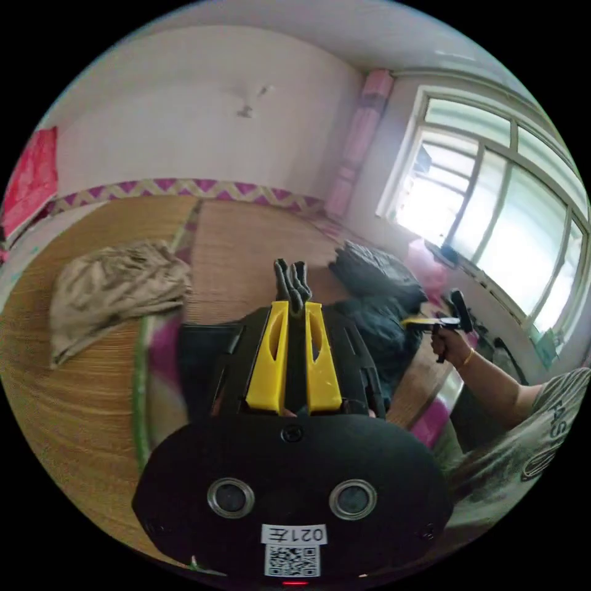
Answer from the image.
The distance from the camera to the spot at [263, 249] is 78.9 centimetres.
The distance from the spot at [160, 290] to the spot at [220, 220] is 80.7 centimetres.
The vector from the spot at [197, 168] to the spot at [252, 226] has a length of 108.6 centimetres.
A straight line from the spot at [301, 143] to the spot at [263, 249] would be 162.4 centimetres long.
Looking through the camera, the spot at [301, 143] is about 144.5 centimetres away.
Between the spot at [160, 290] and the spot at [197, 168], the greater distance from the camera belongs to the spot at [197, 168].
For the spot at [252, 226] versus the spot at [396, 195], the deeper object is the spot at [396, 195].
